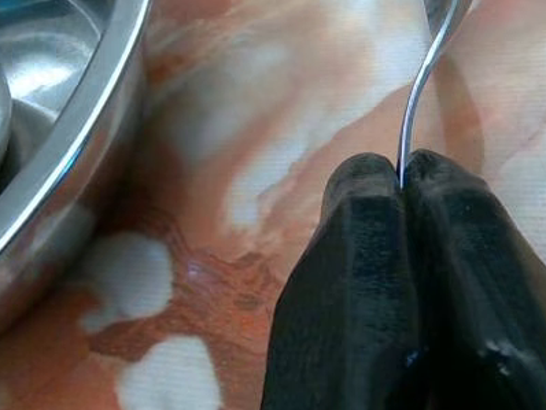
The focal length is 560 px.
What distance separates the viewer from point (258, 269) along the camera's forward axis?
0.358 ft

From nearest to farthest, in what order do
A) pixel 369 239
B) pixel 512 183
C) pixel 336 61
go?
pixel 369 239
pixel 512 183
pixel 336 61

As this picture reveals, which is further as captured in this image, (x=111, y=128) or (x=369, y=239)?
(x=111, y=128)

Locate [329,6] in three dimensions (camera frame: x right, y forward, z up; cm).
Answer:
(1.5, 13.9, 5.1)

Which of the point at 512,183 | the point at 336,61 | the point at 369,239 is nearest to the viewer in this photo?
the point at 369,239

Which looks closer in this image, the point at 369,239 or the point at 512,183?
the point at 369,239

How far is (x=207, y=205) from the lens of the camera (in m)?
0.122

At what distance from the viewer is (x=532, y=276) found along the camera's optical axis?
0.066 metres

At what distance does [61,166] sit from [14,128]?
0.228 feet

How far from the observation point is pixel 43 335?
11.9cm

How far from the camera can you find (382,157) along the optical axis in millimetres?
109

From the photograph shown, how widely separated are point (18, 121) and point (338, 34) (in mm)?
85

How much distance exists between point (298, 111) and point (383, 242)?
64 mm

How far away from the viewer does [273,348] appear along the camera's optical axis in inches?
2.52

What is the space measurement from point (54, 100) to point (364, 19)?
0.086 metres

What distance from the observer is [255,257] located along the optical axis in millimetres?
111

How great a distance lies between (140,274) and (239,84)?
52 mm

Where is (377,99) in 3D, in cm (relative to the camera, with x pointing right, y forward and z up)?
(2.3, 11.9, 2.3)

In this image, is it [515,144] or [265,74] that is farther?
[265,74]

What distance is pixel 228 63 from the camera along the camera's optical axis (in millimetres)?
142

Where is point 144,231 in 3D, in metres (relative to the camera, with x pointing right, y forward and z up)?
(-0.028, 0.124, -0.006)

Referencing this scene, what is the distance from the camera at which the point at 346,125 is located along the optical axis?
0.118 m

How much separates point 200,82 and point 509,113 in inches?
2.98
